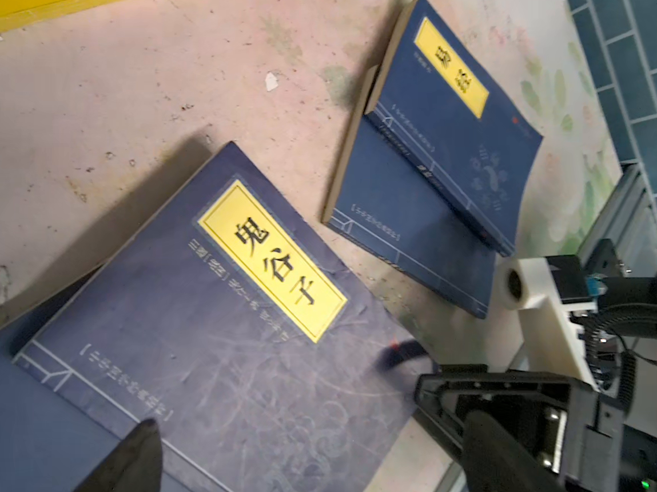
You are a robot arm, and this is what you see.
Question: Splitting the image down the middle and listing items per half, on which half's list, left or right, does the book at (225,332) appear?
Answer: left

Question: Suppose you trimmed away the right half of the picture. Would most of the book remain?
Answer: yes

